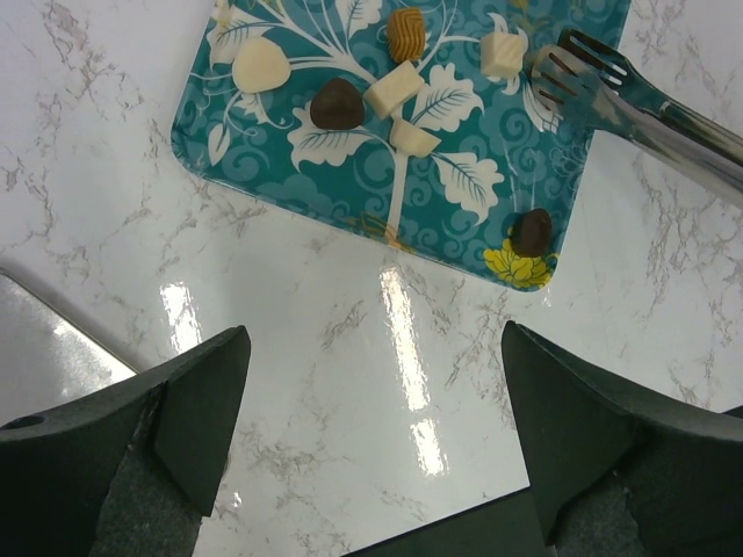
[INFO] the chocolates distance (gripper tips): 7 inches
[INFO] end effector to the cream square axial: 9 inches
